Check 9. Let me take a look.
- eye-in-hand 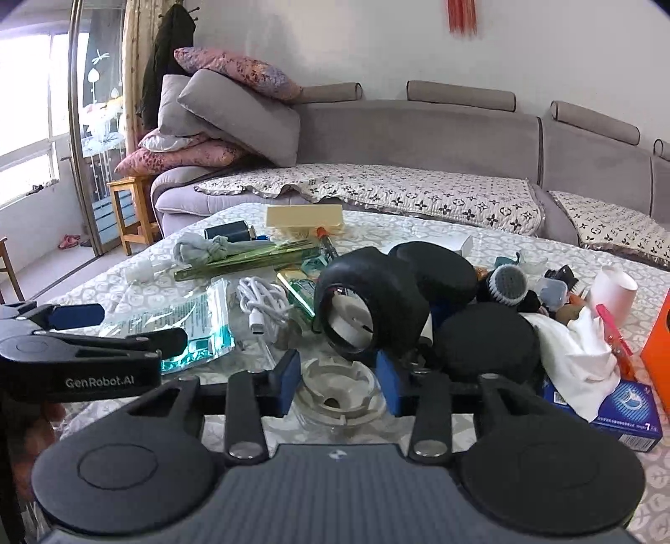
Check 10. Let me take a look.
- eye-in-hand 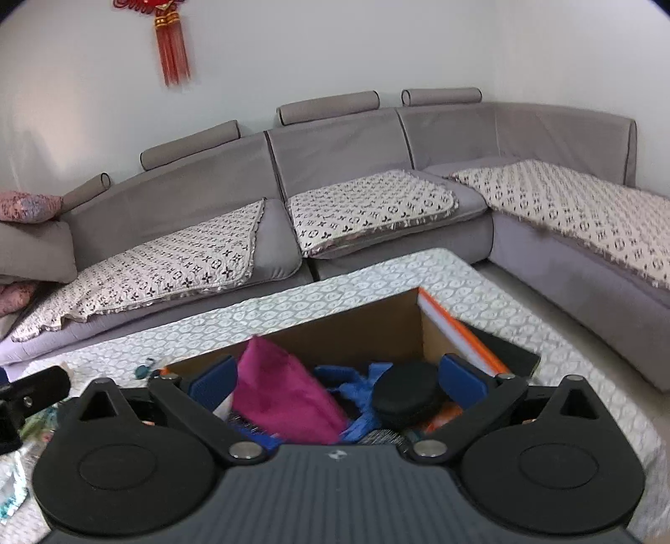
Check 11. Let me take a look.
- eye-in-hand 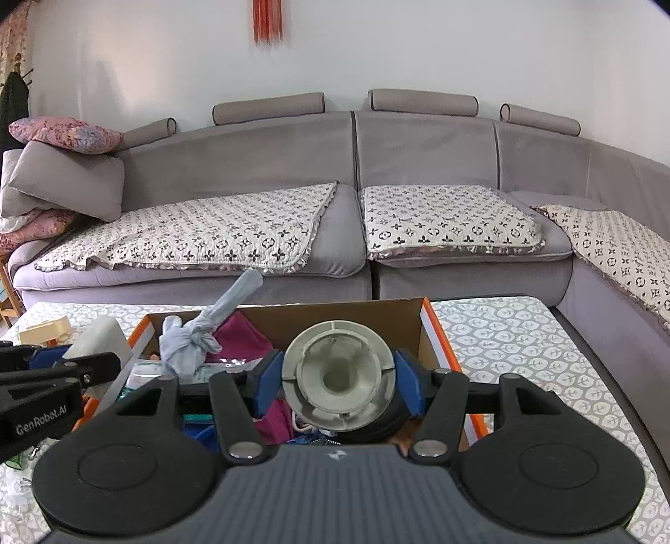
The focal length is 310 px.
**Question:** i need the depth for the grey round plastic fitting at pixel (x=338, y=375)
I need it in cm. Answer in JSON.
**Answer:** {"answer_cm": 11.4}

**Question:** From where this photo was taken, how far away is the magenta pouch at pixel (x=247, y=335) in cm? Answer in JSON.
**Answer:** {"answer_cm": 22.9}

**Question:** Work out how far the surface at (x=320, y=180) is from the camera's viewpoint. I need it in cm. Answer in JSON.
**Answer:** {"answer_cm": 113.2}

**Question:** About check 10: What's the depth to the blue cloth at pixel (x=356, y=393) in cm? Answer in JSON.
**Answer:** {"answer_cm": 24.9}

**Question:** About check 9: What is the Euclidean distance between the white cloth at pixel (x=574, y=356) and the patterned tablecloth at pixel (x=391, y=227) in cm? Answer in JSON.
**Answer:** {"answer_cm": 27.7}

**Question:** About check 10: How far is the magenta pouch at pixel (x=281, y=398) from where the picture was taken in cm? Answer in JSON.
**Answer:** {"answer_cm": 23.4}

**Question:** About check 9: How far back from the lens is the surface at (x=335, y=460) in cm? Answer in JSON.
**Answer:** {"answer_cm": 5.4}

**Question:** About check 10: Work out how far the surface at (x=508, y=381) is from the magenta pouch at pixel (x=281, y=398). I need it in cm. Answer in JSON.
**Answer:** {"answer_cm": 18.9}

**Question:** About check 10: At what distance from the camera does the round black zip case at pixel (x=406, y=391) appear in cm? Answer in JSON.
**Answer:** {"answer_cm": 21.0}

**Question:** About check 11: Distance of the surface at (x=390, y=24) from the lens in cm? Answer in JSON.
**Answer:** {"answer_cm": 88.6}

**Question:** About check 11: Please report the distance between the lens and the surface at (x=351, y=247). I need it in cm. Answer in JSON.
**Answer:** {"answer_cm": 68.7}

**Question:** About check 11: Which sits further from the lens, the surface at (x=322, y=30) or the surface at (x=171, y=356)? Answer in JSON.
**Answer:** {"answer": "surface at (x=322, y=30)"}

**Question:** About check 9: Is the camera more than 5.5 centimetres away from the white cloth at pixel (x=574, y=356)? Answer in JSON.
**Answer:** {"answer": true}

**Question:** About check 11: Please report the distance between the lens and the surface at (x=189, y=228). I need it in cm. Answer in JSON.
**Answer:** {"answer_cm": 78.1}

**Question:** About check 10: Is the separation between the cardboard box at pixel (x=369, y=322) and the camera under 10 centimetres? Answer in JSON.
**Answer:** {"answer": false}

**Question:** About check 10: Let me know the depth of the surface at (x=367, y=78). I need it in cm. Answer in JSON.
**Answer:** {"answer_cm": 116.5}

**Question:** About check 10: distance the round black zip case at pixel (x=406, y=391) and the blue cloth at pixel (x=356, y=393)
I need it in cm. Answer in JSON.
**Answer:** {"answer_cm": 5.4}

